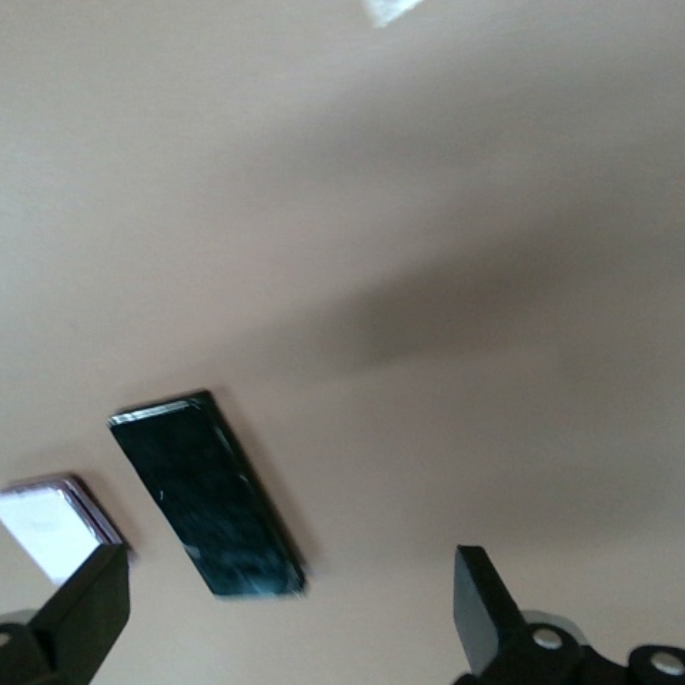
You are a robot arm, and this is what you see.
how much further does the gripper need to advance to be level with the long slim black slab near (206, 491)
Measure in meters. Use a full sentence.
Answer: Moving straight along its axis, the tool tip reaches the level of the long slim black slab near (206, 491) after 0.170 m.
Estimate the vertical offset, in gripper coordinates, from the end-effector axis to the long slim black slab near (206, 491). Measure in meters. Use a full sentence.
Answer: The TCP, moving up or down in the gripper's own frame to center on the long slim black slab near (206, 491), needs to go 0.040 m down.
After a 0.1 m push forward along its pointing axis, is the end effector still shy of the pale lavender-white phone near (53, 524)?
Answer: yep
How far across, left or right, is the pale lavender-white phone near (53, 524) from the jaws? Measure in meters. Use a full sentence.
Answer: The lateral move that lines the hand up with the pale lavender-white phone near (53, 524) is 0.180 m to the left.
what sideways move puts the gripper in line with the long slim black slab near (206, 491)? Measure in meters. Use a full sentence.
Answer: Relative to the jaws, the side-to-side position of the long slim black slab near (206, 491) is 0.064 m to the left.
